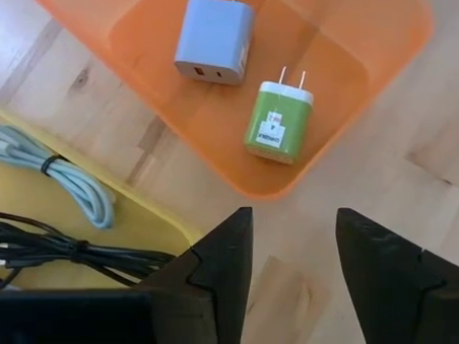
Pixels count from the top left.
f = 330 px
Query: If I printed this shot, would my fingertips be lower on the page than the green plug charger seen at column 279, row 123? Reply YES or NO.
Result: YES
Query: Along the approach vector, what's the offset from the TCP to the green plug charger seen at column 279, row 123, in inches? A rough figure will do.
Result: 3 inches
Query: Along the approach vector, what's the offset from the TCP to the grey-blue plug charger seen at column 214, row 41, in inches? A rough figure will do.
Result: 4 inches
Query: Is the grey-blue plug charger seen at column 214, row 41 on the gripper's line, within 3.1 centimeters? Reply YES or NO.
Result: NO
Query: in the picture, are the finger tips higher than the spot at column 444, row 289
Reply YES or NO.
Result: YES
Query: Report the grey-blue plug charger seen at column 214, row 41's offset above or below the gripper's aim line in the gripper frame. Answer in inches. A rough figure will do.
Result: up by 2 inches
